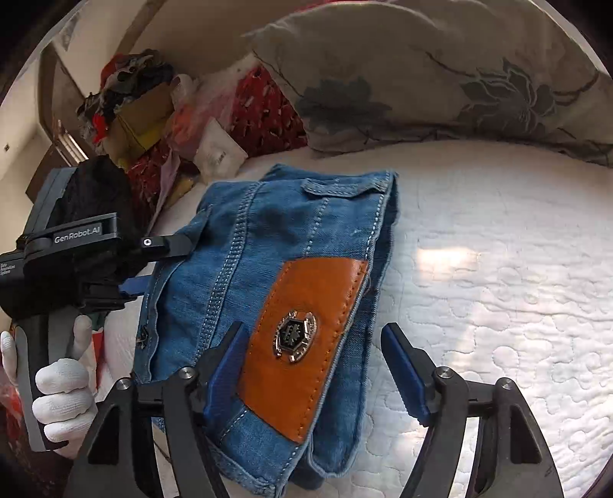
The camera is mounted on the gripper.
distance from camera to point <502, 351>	11.6 centimetres
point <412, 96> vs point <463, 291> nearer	Point <463, 291>
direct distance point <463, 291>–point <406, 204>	11.2 centimetres
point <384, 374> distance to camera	14.7 centimetres
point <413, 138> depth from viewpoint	30.8 centimetres
